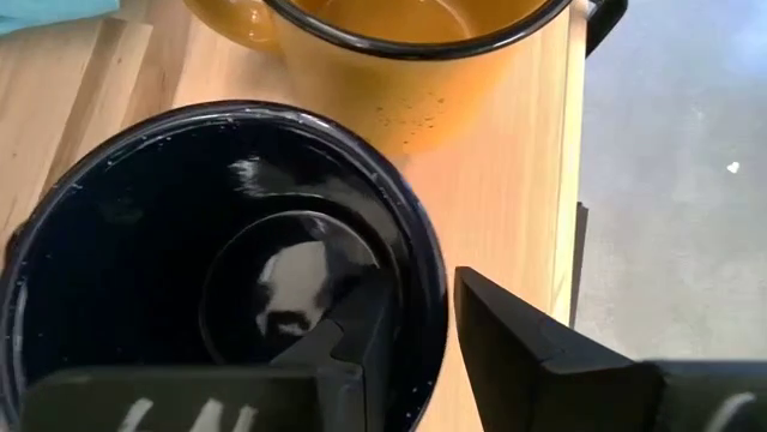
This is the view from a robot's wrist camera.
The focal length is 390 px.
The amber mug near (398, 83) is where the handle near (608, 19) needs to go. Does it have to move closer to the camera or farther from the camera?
closer
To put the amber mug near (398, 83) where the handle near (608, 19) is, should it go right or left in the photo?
right
